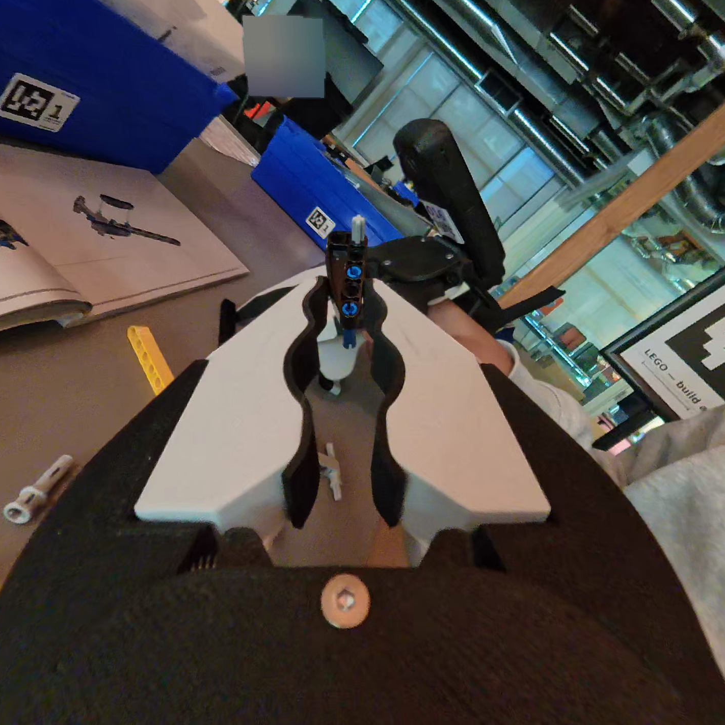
lens-to-point column 535, row 581 distance ... 6.0 cm
point column 349, row 679 depth (from camera) ... 4.8 cm
distance camera to point column 643, row 183 ... 251.9 cm
point column 595, row 453 compared to point column 316, row 311, nearer ... Point column 316, row 311
far object point column 1, row 294 vs point column 278, row 392 ... Point column 1, row 294
